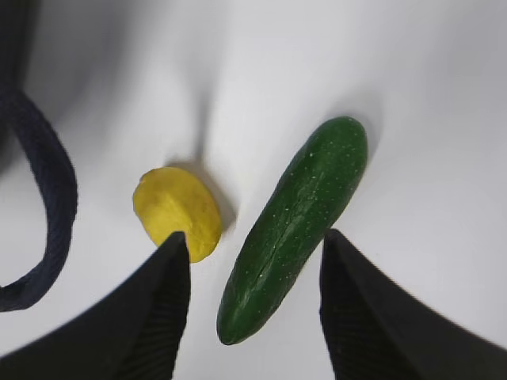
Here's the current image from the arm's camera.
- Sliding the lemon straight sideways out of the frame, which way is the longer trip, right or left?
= right
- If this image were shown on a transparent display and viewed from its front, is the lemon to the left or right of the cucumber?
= left
